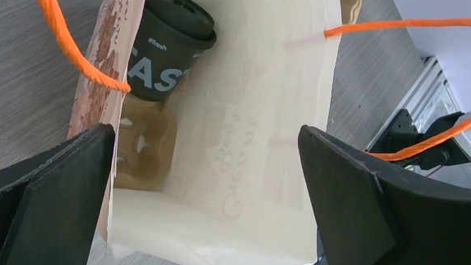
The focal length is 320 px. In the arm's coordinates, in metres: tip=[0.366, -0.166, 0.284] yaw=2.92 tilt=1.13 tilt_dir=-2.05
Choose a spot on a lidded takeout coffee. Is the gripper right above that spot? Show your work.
Lidded takeout coffee: at (170, 45)
Going straight down, the gripper lands at: (101, 143)
Gap right in the picture ≈ 0.033 m
Gap up in the picture ≈ 0.086 m
Picture right, in the arm's axes = (cos(yaw), sin(yaw)) = (cos(2.92), sin(2.92)) = (-0.976, 0.220)
Picture up, in the arm's axes = (-sin(yaw), cos(yaw)) = (-0.220, -0.976)
Move = gap right × picture right + gap up × picture up = 0.033 × (-0.976, 0.220) + 0.086 × (-0.220, -0.976) = (-0.051, -0.077) m
Target = tip + move = (0.366, -0.166) + (-0.051, -0.077) = (0.315, -0.243) m
Length of the move = √((-0.051)² + (-0.077)²) = 0.092 m
Lined up (within 0.02 m)? 0.092 ≥ 0.02, so no
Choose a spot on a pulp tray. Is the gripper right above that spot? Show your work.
Pulp tray: at (143, 143)
Going straight down, the gripper lands at: (101, 143)
Gap right in the picture ≈ 0.046 m
Gap up in the picture ≈ 0.000 m
Picture right, in the arm's axes = (cos(yaw), sin(yaw)) = (cos(2.92), sin(2.92)) = (-0.976, 0.220)
Picture up, in the arm's axes = (-sin(yaw), cos(yaw)) = (-0.220, -0.976)
Move = gap right × picture right + gap up × picture up = 0.046 × (-0.976, 0.220) + 0.000 × (-0.220, -0.976) = (-0.045, 0.010) m
Target = tip + move = (0.366, -0.166) + (-0.045, 0.010) = (0.321, -0.156) m
Length of the move = √((-0.045)² + 0.010²) = 0.046 m
Lined up (within 0.02 m)? 0.046 ≥ 0.02, so no
